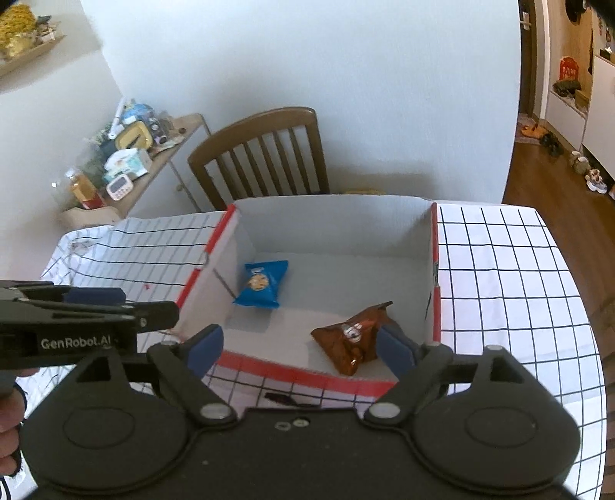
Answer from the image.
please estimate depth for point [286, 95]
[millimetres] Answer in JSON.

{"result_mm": 953}

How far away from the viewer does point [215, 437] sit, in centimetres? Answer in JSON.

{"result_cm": 4.8}

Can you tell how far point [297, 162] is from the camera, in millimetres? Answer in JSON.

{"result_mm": 1009}

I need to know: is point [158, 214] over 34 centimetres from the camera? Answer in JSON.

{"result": true}

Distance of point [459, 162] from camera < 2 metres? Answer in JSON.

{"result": true}

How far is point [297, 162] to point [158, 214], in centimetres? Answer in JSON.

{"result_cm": 52.4}

